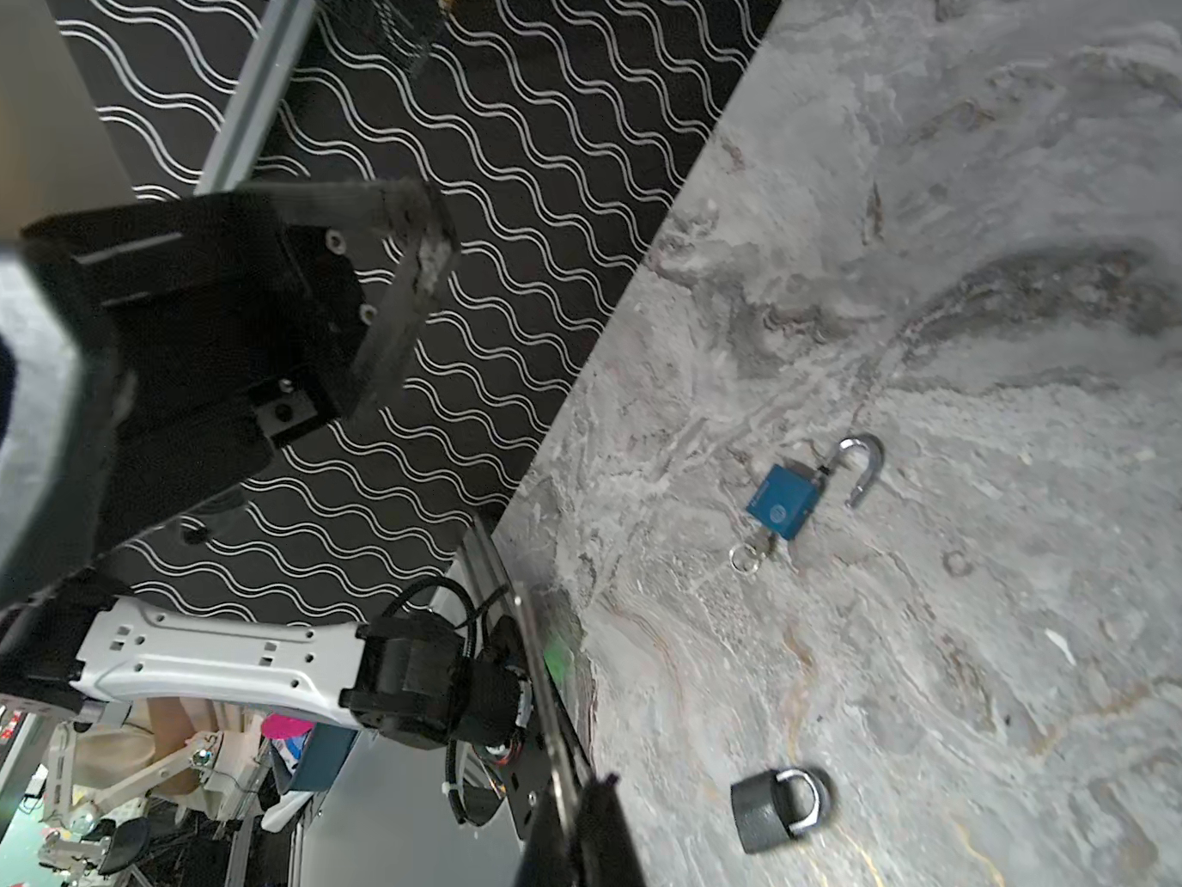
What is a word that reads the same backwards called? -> A word that reads the same backwards is called a palindrome.
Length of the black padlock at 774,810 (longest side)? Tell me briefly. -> Around 53 mm, longest side.
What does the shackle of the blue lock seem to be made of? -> Shiny metal
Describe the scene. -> A grey marble-patterned surface holds a blue padlock with its shackle open and a dark padlock near the bottom. On the left are black gripper parts and a white and black robot arm, in front of a dark backdrop with pale wavy lines. A cluttered area of the room shows in the lower left corner.
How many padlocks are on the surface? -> Two
